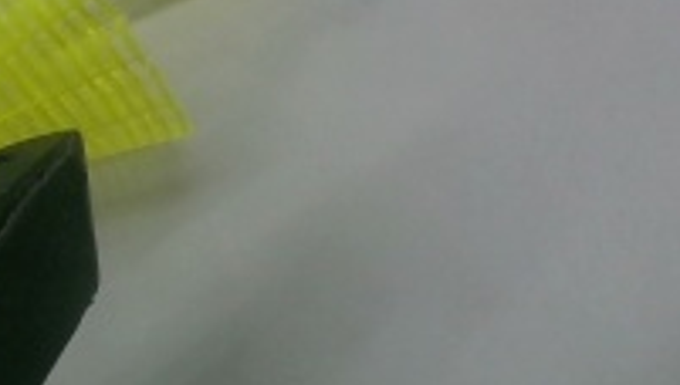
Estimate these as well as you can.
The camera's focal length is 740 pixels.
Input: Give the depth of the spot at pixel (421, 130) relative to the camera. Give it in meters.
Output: 0.187 meters from the camera.
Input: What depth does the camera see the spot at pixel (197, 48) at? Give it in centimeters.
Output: Estimated at 18.6 centimeters.
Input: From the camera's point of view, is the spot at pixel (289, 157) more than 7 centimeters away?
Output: Yes.
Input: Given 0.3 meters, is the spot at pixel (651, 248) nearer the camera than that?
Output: Yes.
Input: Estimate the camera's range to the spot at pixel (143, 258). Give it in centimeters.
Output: Depth: 15.6 centimeters.
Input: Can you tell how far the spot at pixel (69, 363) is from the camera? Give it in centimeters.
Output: About 14.3 centimeters.
